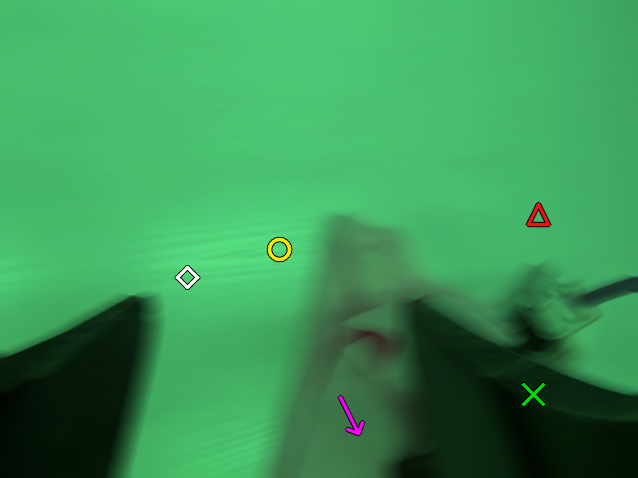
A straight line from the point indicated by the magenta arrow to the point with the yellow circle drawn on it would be 14.6 cm long.
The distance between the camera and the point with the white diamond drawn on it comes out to 31.3 cm.
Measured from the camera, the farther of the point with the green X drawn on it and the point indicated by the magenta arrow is the point indicated by the magenta arrow.
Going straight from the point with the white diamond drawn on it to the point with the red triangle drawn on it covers 36.2 cm.
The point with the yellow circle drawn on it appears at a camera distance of 35.0 cm.
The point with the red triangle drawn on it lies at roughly 50.7 cm from the camera.
